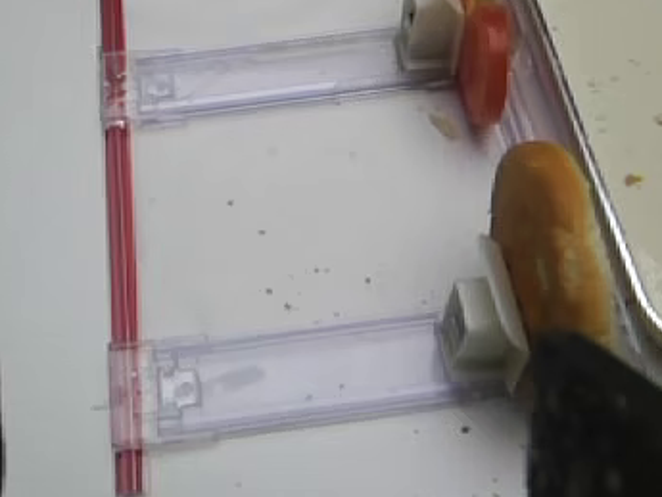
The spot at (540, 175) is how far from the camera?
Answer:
~28.8 cm
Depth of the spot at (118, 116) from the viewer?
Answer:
~39.8 cm
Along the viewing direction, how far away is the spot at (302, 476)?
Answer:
~33.0 cm
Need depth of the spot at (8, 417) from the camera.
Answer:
~33.7 cm
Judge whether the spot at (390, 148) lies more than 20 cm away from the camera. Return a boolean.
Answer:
true
